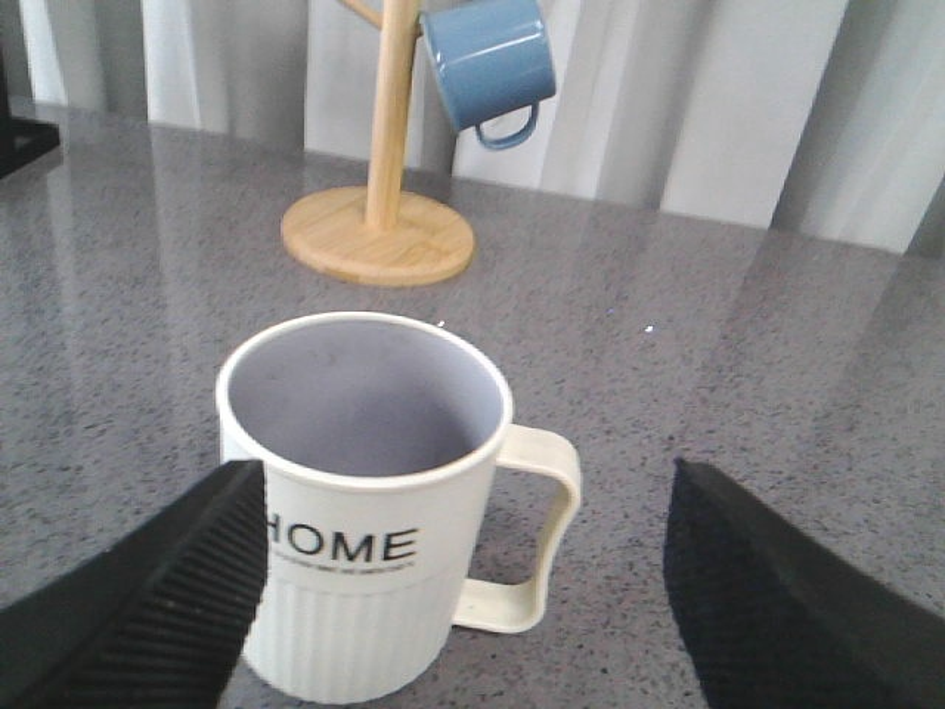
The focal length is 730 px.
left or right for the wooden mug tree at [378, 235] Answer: Left, as far as I can tell.
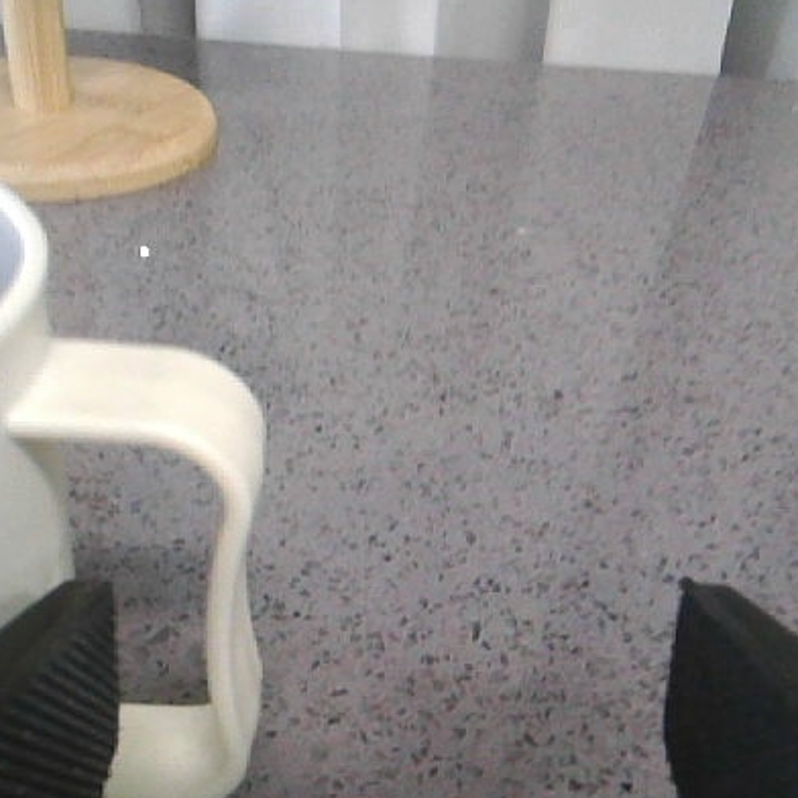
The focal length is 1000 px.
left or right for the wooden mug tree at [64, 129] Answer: Left, as far as I can tell.
